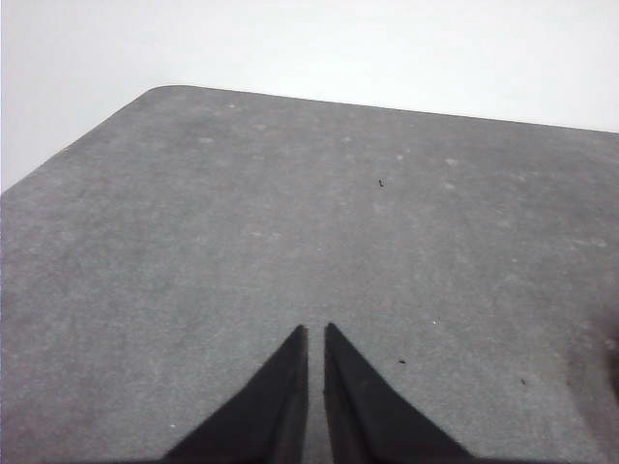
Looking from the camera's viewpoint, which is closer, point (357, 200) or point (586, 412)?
point (586, 412)

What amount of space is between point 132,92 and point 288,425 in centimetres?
73.1

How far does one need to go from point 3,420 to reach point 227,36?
0.590m

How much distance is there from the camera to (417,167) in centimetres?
52.0

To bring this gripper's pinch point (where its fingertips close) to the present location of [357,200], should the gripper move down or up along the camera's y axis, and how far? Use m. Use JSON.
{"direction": "up", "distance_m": 0.062}

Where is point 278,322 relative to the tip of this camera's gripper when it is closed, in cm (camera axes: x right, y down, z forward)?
(-2.6, 2.9, 16.5)

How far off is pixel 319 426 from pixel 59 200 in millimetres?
305

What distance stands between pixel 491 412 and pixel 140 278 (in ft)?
0.788

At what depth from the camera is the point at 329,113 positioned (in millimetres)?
658

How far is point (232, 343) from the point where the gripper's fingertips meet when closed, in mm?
160

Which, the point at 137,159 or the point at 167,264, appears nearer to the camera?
the point at 167,264

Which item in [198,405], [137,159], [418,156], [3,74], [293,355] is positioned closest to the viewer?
[293,355]

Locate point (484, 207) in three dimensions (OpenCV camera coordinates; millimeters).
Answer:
(171, -26, 452)

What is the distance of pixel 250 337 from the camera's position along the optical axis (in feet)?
0.900

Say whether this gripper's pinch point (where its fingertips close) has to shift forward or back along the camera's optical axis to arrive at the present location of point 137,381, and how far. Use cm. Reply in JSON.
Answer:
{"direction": "forward", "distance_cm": 11.8}

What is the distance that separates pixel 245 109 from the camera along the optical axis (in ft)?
2.101

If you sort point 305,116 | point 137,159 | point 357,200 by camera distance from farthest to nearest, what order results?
point 305,116, point 137,159, point 357,200

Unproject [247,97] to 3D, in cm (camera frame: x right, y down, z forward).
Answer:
(-10.9, -21.3, 69.0)

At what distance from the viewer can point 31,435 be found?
210mm

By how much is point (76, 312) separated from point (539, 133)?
0.655m

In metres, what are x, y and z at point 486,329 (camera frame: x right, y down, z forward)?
(0.116, 0.066, 0.301)

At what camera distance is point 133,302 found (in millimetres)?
291

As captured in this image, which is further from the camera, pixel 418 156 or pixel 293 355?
pixel 418 156

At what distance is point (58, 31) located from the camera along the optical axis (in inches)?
26.00

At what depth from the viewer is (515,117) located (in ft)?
2.319

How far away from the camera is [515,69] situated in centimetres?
66.7

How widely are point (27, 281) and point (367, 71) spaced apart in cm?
54.6
